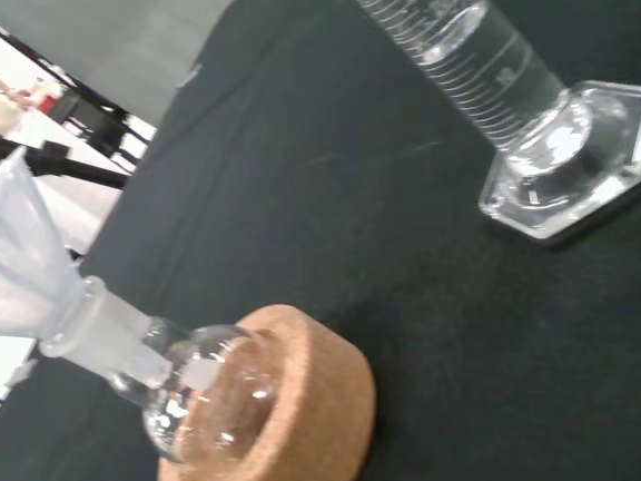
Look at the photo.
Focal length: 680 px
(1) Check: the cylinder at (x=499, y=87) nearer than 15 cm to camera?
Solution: Nope.
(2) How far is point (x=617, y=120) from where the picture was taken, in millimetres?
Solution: 207 mm.
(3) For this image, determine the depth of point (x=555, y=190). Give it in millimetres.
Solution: 208 mm.
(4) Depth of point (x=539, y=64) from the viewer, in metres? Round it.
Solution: 0.20 m.
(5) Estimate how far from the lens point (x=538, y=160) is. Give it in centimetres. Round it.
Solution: 21 cm.
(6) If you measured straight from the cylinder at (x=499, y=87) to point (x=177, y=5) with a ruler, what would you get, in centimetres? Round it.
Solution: 109 cm.
